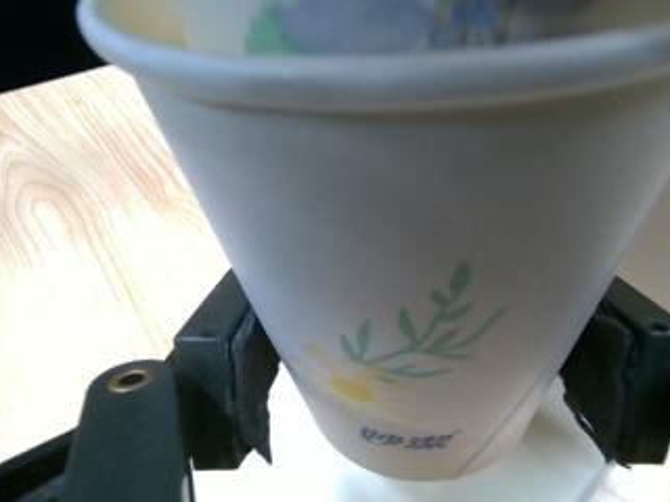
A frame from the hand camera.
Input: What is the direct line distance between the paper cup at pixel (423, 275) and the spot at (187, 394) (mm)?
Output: Roughly 45 mm.
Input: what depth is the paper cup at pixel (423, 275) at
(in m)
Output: Roughly 0.045 m.
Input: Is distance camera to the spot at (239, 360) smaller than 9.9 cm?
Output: Yes.
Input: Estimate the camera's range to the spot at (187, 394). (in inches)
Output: Roughly 2.8 in.
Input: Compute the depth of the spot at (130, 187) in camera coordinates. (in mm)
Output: Roughly 275 mm.
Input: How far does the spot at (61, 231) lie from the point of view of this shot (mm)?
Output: Roughly 248 mm.
